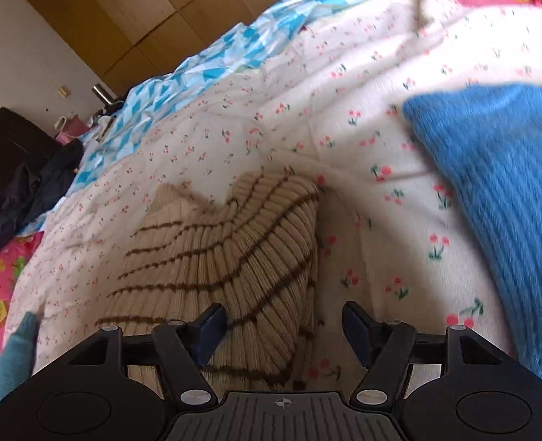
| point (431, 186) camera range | 16 centimeters |
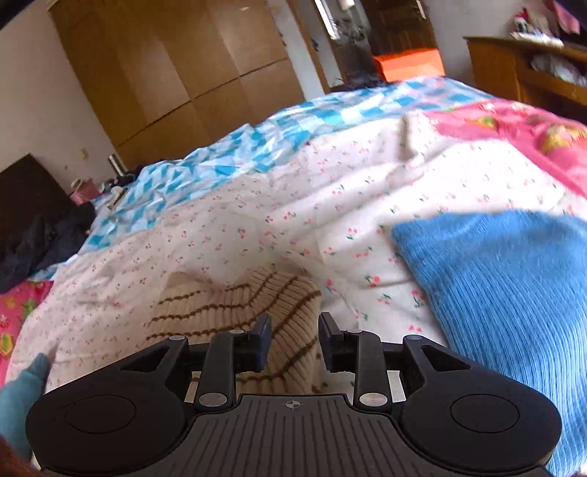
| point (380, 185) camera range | 35 centimeters |
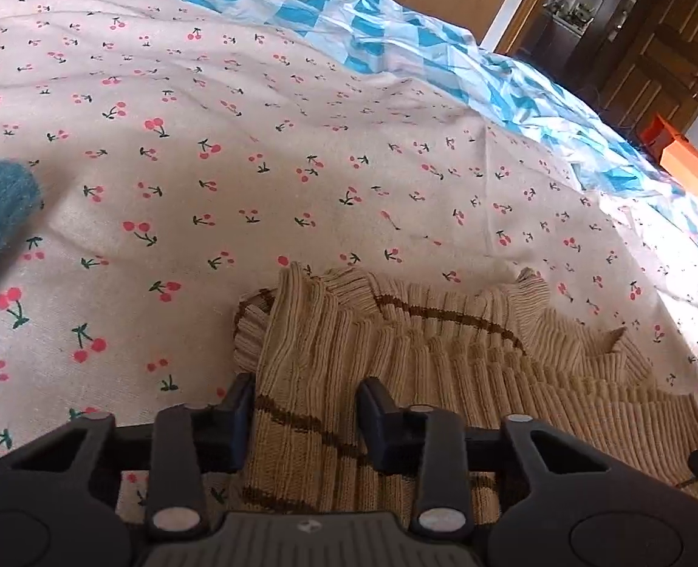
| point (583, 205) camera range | 39 centimeters |
